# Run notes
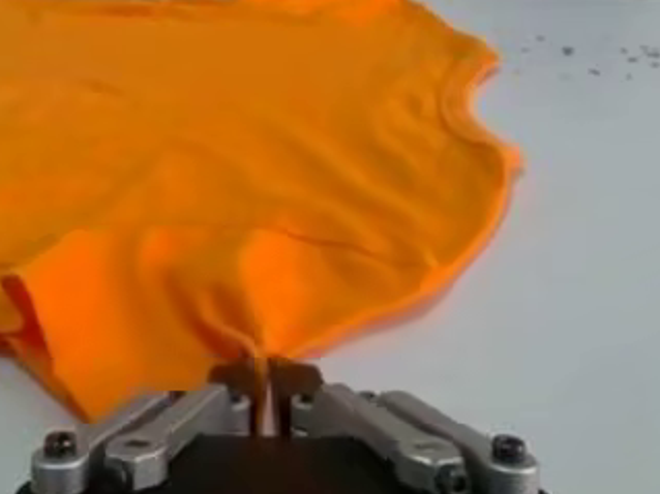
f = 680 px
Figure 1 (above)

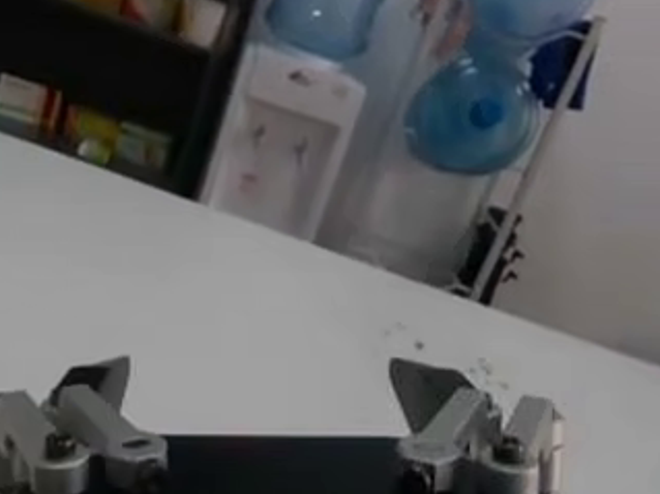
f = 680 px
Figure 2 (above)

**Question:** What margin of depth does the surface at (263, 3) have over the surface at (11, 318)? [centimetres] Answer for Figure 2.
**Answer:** about 132.9 centimetres

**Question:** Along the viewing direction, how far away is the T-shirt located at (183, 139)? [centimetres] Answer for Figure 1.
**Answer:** about 37.0 centimetres

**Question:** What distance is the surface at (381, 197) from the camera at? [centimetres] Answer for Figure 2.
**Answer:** about 201.0 centimetres

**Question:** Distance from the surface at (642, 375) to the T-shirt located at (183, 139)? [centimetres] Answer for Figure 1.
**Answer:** about 24.6 centimetres

